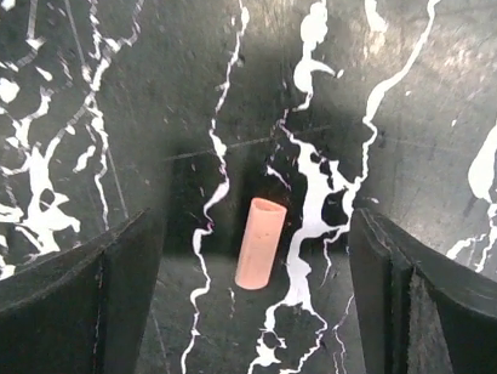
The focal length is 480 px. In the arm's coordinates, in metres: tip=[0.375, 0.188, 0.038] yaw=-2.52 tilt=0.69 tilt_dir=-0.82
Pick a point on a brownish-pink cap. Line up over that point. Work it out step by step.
Brownish-pink cap: at (268, 214)
Spot straight below the gripper: (262, 199)
Error right in the image ≈ 0.002 m
Error up in the image ≈ -0.004 m
Image right, in the arm's axes = (cos(yaw), sin(yaw)) = (cos(-2.52), sin(-2.52)) = (-0.813, -0.582)
Image up, in the arm's axes = (-sin(yaw), cos(yaw)) = (0.582, -0.813)
Move = error right * image right + error up * image up = 0.002 * (-0.813, -0.582) + (-0.004) * (0.582, -0.813) = (-0.004, 0.002) m
Target = tip + move = (0.375, 0.188) + (-0.004, 0.002) = (0.371, 0.190) m
Length of the move = sqrt((-0.004)^2 + 0.002^2) = 0.004 m
Lined up already (within 0.02 m)? 0.004 < 0.02, so yes
